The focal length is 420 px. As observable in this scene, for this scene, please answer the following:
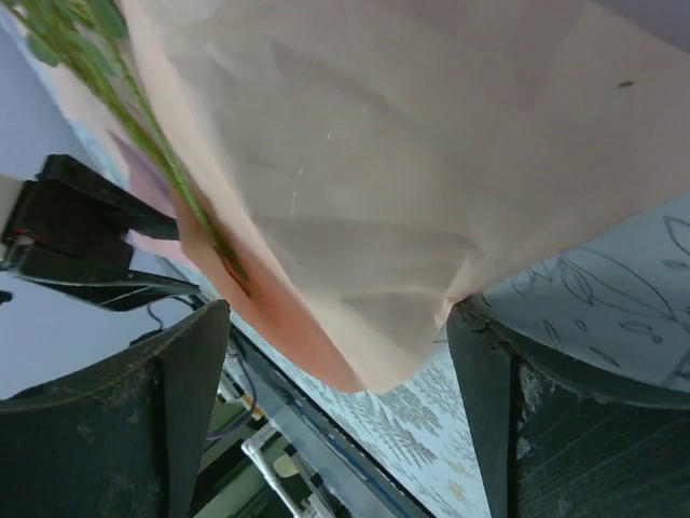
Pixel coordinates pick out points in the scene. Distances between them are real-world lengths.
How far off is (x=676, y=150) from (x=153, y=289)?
344 mm

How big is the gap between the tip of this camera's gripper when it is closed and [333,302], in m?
0.04

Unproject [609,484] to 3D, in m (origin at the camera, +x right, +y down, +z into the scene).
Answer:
(0.040, 0.034, 0.063)

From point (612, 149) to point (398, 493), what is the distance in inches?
16.87

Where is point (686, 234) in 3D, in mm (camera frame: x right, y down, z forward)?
(65, -5, 79)

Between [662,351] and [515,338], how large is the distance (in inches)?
1.27

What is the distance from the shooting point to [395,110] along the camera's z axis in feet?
0.38

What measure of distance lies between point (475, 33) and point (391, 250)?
0.07 meters

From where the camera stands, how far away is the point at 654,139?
74 mm

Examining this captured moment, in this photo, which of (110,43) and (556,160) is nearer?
(556,160)

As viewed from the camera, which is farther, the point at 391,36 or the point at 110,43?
the point at 110,43

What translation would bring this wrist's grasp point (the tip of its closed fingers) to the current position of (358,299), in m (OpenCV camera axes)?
(0.008, -0.002, 0.024)

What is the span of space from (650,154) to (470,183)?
0.140 feet

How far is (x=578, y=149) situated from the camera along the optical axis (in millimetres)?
85

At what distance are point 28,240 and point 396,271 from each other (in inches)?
10.73

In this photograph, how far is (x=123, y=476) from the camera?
0.08 meters

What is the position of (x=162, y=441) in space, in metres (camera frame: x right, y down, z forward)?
(-0.040, 0.040, 0.093)

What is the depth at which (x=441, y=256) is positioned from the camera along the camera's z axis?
0.13 meters

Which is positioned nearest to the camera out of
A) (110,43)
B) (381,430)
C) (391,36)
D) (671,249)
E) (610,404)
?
(610,404)

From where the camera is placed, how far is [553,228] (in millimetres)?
100

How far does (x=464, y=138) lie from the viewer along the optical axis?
0.344ft

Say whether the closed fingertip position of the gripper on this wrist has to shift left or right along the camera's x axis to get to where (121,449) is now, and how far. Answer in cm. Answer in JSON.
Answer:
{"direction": "left", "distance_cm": 3.8}

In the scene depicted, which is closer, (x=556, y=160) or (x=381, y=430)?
(x=556, y=160)

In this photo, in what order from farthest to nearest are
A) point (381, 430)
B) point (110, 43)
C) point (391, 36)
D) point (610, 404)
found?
point (381, 430), point (110, 43), point (391, 36), point (610, 404)

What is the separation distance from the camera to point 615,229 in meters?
0.09

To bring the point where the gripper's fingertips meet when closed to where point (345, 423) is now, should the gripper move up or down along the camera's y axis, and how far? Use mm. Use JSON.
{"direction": "down", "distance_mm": 148}

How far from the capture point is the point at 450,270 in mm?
134
